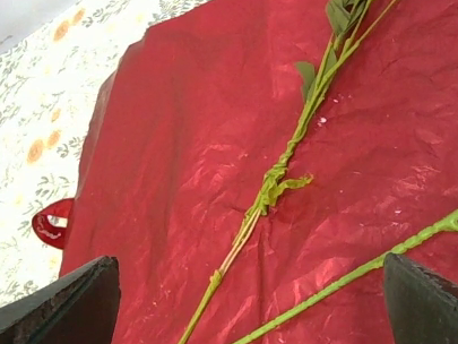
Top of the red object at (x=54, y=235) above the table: 19 millimeters.
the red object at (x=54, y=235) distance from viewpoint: 527 millimeters.
